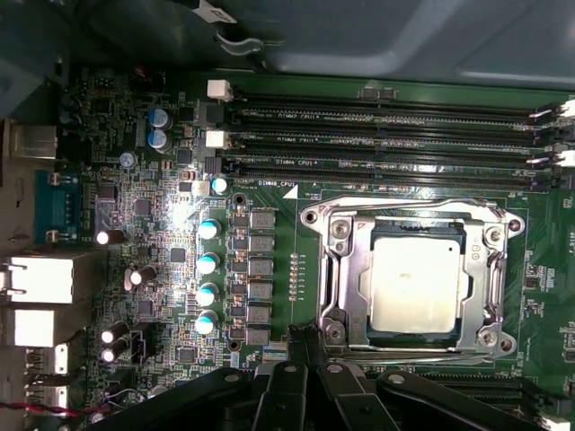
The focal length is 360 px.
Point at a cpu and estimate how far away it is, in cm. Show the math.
Pixel: (418, 285)
Edge pixels: (413, 237), (413, 333)
Apparent size = 333 − 237 = 96 px
Actual size ≈ 4.3 cm
Distance = focal length × actual size / apparent size = 360 × 4.3 / 96 = 16.1 cm
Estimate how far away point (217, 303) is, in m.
0.16
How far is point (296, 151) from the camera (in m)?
0.16
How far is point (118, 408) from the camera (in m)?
0.16
